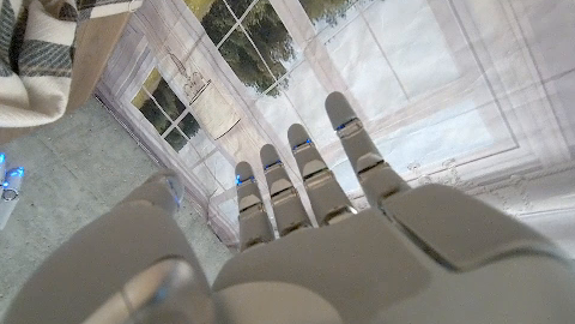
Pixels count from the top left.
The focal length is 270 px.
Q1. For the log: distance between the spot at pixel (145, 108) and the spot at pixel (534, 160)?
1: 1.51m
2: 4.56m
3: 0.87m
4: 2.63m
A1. 3

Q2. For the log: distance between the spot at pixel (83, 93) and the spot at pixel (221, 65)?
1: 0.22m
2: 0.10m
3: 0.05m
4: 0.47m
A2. 4

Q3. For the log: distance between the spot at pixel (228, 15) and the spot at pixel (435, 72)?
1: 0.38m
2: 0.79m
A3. 1

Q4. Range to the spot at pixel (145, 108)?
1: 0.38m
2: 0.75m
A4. 2

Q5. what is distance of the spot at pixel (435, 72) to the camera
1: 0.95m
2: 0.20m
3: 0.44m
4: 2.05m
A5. 3

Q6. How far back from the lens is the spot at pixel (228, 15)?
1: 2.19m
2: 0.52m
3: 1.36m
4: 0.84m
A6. 2

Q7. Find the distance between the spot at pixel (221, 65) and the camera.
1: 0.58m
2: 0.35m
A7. 1

